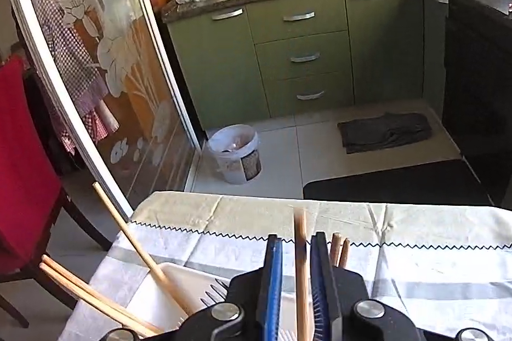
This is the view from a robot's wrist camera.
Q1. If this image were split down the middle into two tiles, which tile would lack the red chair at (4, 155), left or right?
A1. Right.

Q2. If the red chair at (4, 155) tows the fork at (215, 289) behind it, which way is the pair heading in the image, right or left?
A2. Left.

